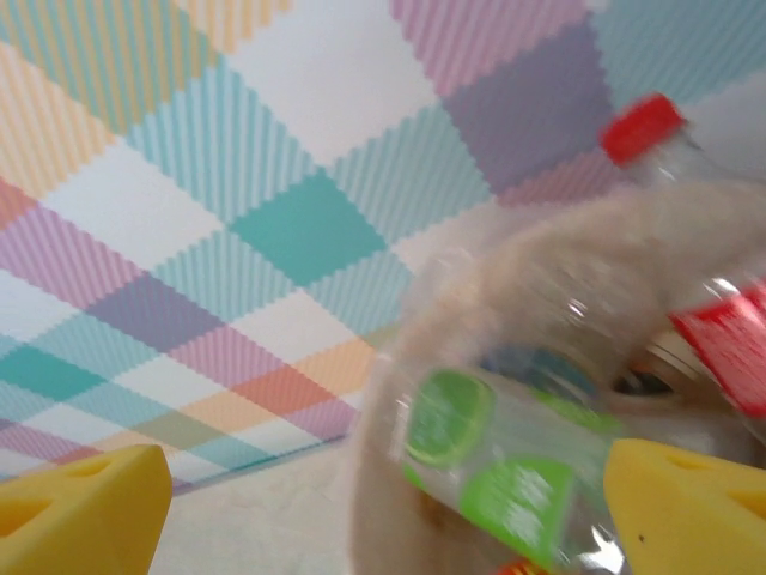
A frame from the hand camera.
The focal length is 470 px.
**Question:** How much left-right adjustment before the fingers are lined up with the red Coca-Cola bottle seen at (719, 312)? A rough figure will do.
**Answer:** Right: 13 centimeters.

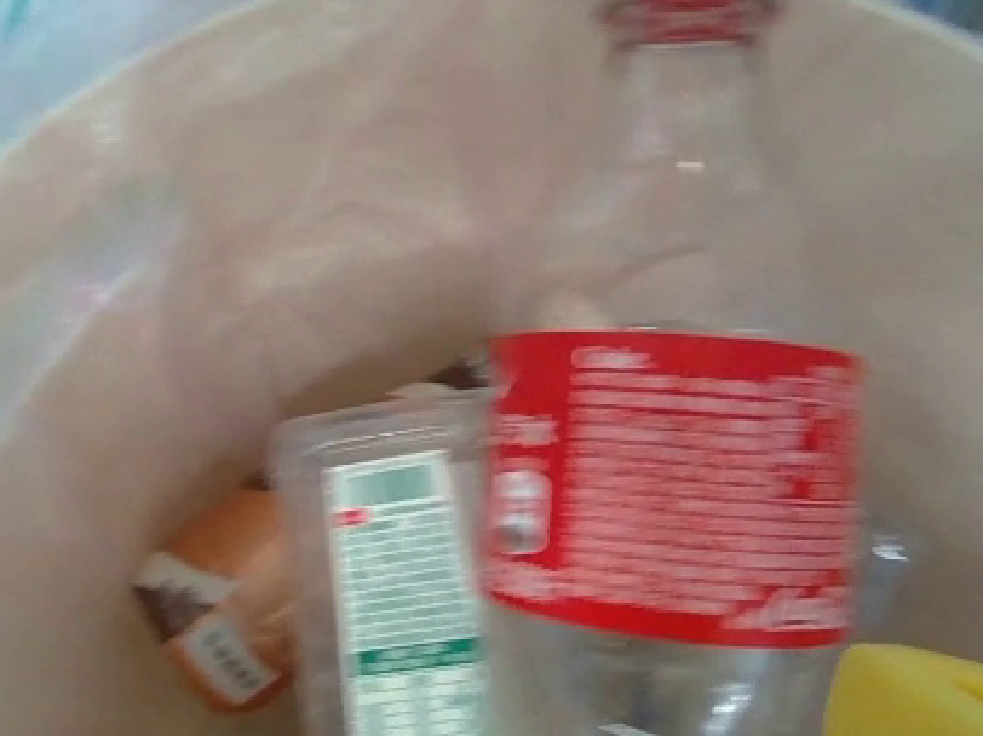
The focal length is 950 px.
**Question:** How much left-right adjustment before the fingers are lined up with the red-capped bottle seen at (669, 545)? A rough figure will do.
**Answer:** Right: 5 centimeters.

